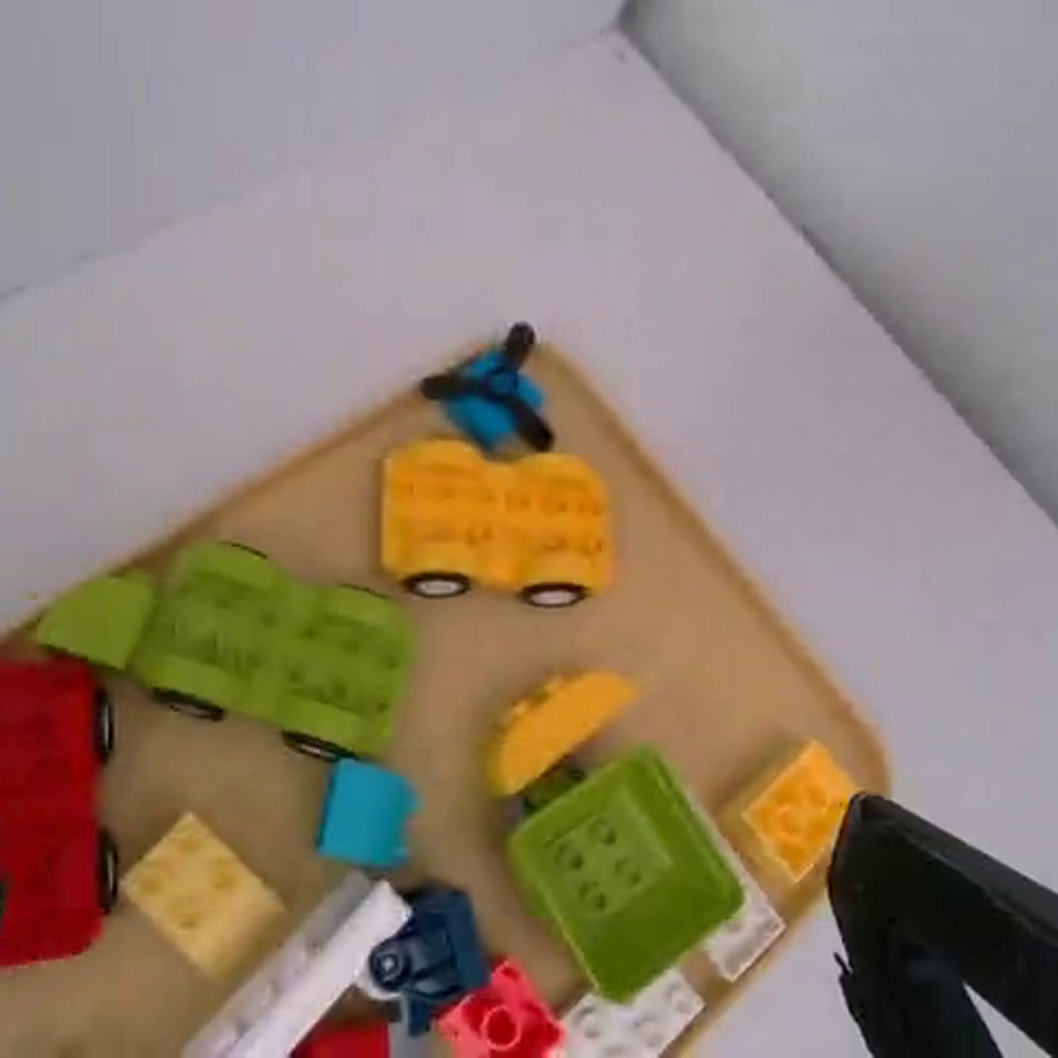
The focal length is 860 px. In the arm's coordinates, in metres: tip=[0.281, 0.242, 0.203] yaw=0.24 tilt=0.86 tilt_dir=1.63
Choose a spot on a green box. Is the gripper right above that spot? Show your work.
Green box: pixel (627, 876)
Spot straight below the gripper: (276, 877)
Gap right in the picture ~ 0.124 m
Gap up in the picture ~ -0.001 m
Picture right, in the arm's axes = (cos(yaw), sin(yaw)) = (cos(0.24), sin(0.24)) = (0.971, 0.238)
Picture up, in the arm's axes = (-sin(yaw), cos(yaw)) = (-0.238, 0.971)
Move = gap right * picture right + gap up * picture up = 0.124 * (0.971, 0.238) + (-0.001) * (-0.238, 0.971) = (0.121, 0.029) m
Goal = tip + move = (0.281, 0.242) + (0.121, 0.029) = (0.402, 0.271) m
Length of the move = sqrt(0.121**2 + 0.029**2) = 0.124 m
Lined up (within 0.02 m)? 0.124 >= 0.02, so no
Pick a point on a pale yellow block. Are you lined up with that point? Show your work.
Pale yellow block: pixel (203, 891)
Spot straight below the gripper: (276, 877)
Gap right in the picture ~ -0.025 m
Gap up in the picture ~ -0.005 m
Picture right, in the arm's axes = (cos(yaw), sin(yaw)) = (cos(0.24), sin(0.24)) = (0.971, 0.238)
Picture up, in the arm's axes = (-sin(yaw), cos(yaw)) = (-0.238, 0.971)
Move = gap right * picture right + gap up * picture up = -0.025 * (0.971, 0.238) + (-0.005) * (-0.238, 0.971) = (-0.023, -0.011) m
Goal = tip + move = (0.281, 0.242) + (-0.023, -0.011) = (0.258, 0.231) m
Length of the move = sqrt((-0.023)**2 + (-0.011)**2) = 0.025 m
Lined up (within 0.02 m)? 0.025 >= 0.02, so no
